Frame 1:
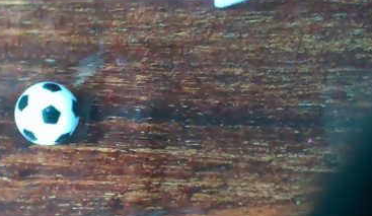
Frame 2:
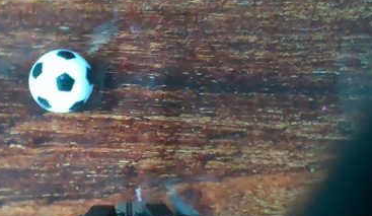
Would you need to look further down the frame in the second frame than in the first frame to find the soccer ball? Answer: no
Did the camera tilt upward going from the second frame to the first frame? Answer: yes
